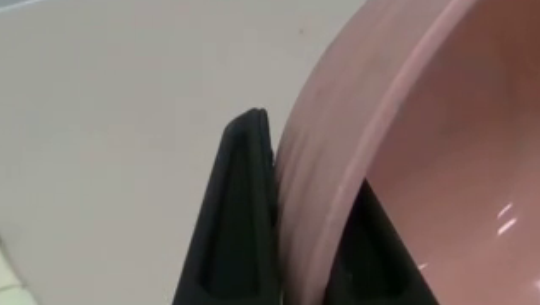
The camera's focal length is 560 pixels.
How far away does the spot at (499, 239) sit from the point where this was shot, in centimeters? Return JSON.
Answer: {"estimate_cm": 16.1}
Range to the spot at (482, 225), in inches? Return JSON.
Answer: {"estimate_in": 6.3}
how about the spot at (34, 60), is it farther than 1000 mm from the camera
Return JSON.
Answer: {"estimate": false}
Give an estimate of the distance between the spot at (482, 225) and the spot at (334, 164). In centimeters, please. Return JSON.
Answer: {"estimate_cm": 8.9}
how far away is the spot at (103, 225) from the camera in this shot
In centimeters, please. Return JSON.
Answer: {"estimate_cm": 44.5}
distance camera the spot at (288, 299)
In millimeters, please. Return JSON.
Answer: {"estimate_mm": 89}
